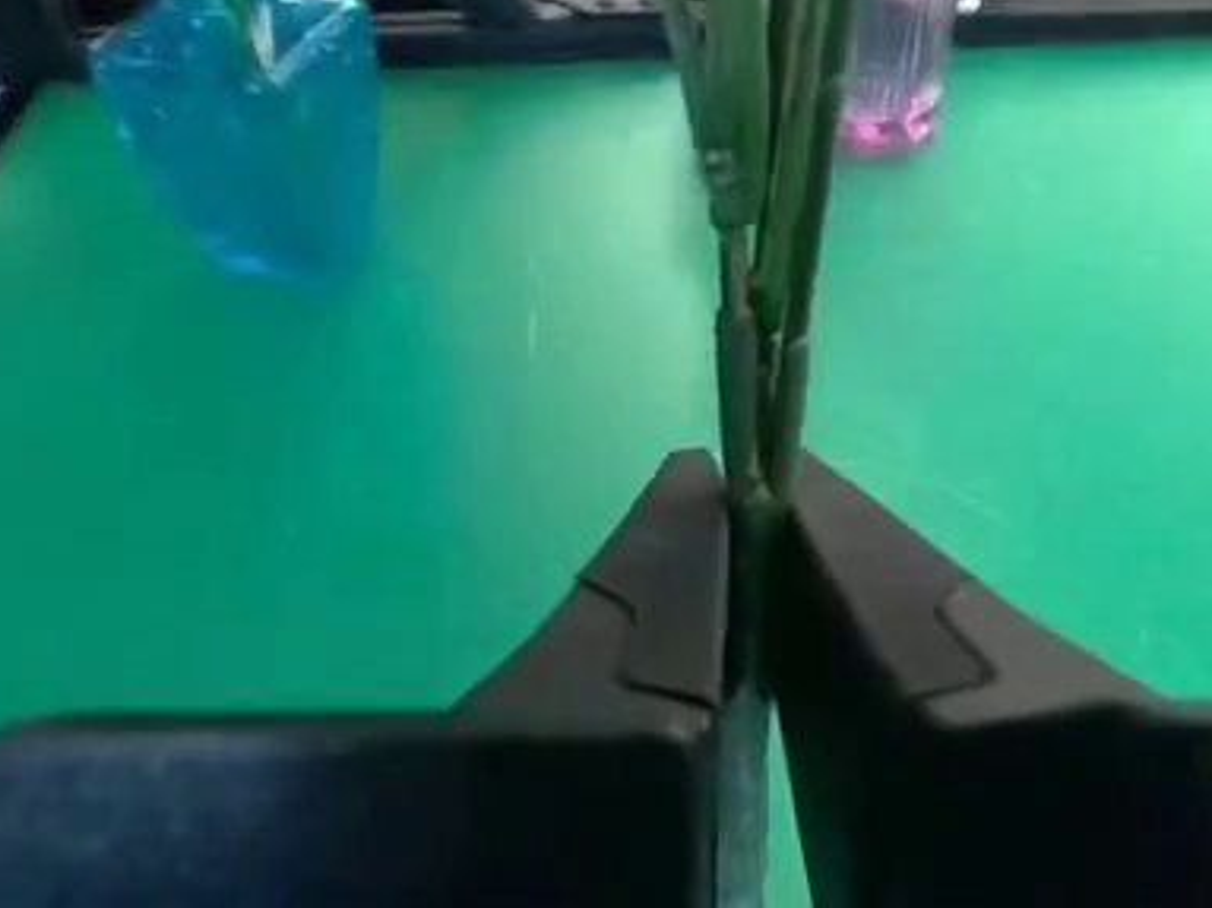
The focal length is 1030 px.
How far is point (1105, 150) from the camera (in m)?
0.431
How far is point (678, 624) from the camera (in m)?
0.068
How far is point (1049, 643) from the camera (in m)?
0.066
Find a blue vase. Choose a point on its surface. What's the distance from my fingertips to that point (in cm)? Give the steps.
Where the fingertips would meet: pixel (727, 508), depth ≈ 10.9 cm
Blue vase: pixel (238, 64), depth ≈ 30.8 cm
Ahead = object depth - fingertip depth = 30.8 - 10.9 = 19.9 cm
Right of the fingertips ≈ -12.8 cm
Down from the fingertips ≈ -9.9 cm
Distance = sqrt(ahead^2 + right^2 + down^2) = sqrt(19.9^2 + (-12.8)^2 + (-9.9)^2) = 25.6 cm
